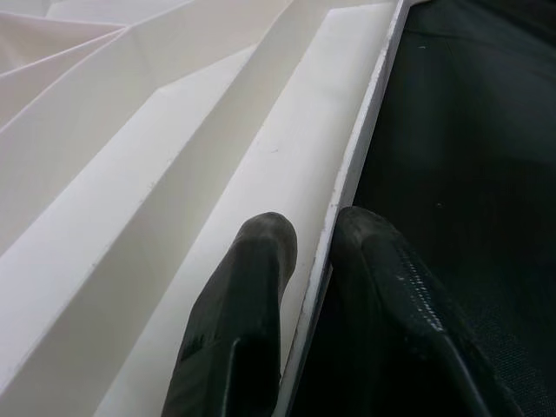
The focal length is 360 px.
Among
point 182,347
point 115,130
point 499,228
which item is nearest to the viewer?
point 182,347

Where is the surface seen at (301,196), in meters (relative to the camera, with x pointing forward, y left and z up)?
(0.157, -0.009, 0.005)

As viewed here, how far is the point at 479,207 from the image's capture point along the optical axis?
15.3 centimetres

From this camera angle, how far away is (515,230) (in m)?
0.14

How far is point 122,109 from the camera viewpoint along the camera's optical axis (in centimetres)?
20.8

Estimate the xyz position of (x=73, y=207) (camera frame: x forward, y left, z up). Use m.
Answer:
(0.174, 0.102, 0.000)

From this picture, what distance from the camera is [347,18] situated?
25.9 cm

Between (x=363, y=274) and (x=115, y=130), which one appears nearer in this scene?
(x=363, y=274)

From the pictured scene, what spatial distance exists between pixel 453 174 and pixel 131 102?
0.604 ft

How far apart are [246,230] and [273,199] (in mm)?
77

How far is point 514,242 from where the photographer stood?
0.14 m

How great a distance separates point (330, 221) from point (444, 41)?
0.706ft

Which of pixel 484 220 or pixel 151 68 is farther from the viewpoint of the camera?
pixel 151 68

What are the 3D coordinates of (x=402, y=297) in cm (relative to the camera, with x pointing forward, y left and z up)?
(6.0, -2.1, -1.5)

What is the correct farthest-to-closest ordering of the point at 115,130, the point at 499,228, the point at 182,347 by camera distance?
the point at 115,130 > the point at 499,228 > the point at 182,347

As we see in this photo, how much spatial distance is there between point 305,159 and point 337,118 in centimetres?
3.4

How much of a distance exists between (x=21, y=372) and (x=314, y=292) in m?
0.07

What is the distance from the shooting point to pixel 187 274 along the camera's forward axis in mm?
138

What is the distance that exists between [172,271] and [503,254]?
0.13 metres

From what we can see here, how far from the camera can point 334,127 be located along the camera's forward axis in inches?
7.26

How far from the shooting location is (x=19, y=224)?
0.16 meters

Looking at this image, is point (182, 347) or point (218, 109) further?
point (218, 109)

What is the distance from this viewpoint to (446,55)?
23.4 centimetres
